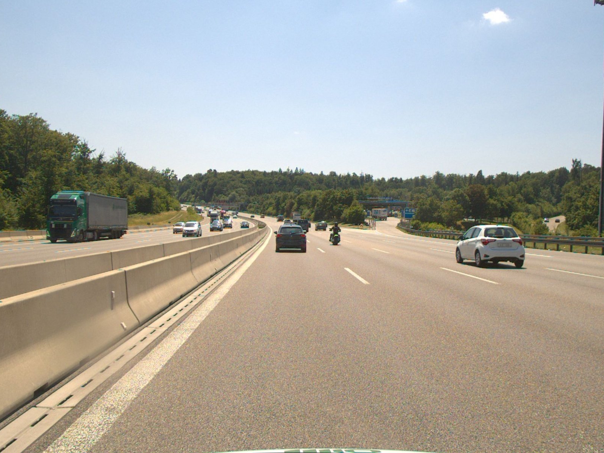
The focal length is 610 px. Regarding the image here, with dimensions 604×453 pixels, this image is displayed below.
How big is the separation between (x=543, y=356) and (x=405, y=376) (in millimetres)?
2123

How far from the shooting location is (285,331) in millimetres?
8977

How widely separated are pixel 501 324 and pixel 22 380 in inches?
289

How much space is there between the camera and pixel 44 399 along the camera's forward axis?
539cm

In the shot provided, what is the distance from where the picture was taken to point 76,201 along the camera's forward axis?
5028 cm

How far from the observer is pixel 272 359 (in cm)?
716

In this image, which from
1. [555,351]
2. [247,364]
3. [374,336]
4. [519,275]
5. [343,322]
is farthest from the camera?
[519,275]

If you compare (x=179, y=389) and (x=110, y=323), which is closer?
(x=179, y=389)

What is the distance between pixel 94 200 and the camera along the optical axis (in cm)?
5261

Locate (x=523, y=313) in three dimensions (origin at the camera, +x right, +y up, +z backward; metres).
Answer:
(3.99, -1.51, -11.03)

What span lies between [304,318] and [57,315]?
489 cm

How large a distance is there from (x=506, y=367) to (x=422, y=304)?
5.49 meters

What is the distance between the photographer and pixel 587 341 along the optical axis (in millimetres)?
8410

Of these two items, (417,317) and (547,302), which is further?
(547,302)

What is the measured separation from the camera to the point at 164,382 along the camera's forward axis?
19.9ft

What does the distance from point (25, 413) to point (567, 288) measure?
13894 mm

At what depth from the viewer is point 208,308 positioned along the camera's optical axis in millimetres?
11538

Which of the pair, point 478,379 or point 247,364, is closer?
point 478,379

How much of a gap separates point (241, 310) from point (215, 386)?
5229mm

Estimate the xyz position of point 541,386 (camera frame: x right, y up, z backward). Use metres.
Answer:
(2.36, -1.50, -6.00)

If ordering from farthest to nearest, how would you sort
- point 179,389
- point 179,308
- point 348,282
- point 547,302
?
point 348,282 > point 547,302 > point 179,308 > point 179,389

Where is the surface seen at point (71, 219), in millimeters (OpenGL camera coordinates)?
(-18707, 572, -49366)

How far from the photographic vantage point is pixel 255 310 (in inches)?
447
